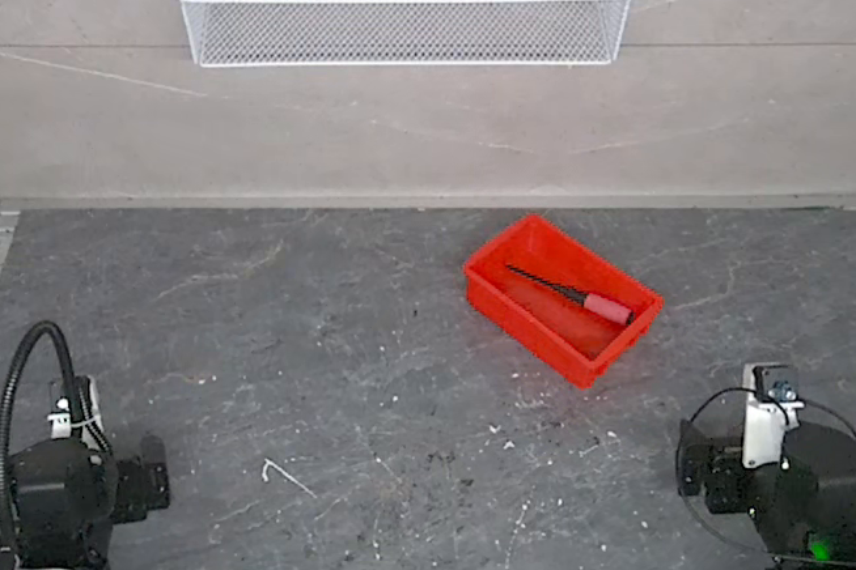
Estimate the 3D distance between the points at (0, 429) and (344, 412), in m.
0.412
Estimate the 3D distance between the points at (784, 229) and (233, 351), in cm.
71.0
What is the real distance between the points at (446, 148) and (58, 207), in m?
0.511
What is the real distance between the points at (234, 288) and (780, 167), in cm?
71.5
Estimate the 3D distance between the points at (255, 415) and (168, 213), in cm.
33.5
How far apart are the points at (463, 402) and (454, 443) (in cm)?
5.4
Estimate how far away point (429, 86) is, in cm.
113.1
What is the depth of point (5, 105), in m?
1.156
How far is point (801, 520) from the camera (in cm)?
72.9
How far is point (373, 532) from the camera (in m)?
0.947
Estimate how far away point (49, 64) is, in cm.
111.4
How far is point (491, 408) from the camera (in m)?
1.041
